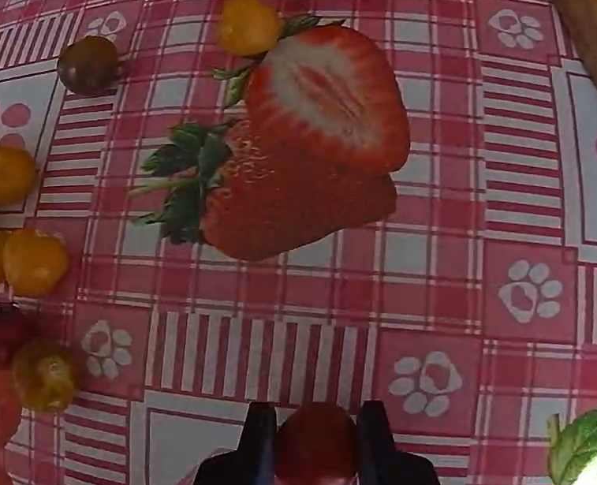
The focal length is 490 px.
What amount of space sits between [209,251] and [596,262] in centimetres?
11.9

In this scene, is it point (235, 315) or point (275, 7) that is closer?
point (235, 315)

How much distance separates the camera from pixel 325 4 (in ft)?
0.530

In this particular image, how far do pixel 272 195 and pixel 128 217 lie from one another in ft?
0.159

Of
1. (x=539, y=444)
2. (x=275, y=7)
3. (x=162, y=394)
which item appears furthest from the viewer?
(x=275, y=7)

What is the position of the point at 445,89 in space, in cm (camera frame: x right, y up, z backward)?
(4.7, 5.0, -14.7)

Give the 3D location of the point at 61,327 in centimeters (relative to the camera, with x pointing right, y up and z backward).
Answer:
(-8.1, -2.7, -14.9)

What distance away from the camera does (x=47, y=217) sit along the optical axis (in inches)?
6.26

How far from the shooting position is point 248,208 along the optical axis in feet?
0.483

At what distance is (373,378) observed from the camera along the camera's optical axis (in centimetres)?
13.0

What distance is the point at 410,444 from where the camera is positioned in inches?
4.90

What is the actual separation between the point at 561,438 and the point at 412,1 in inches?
6.04

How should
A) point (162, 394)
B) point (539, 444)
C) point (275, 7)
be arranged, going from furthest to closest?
point (275, 7), point (162, 394), point (539, 444)

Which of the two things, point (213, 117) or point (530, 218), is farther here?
point (213, 117)

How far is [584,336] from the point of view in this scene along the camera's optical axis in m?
0.123

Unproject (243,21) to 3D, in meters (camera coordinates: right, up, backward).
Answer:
(-0.018, 0.072, -0.146)

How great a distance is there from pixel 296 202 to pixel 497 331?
0.070 m

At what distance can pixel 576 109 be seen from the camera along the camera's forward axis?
0.140 m

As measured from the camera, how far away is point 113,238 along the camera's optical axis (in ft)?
0.499

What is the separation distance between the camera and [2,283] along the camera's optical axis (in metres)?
0.149

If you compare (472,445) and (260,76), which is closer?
(472,445)

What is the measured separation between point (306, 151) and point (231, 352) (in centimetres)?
6.5
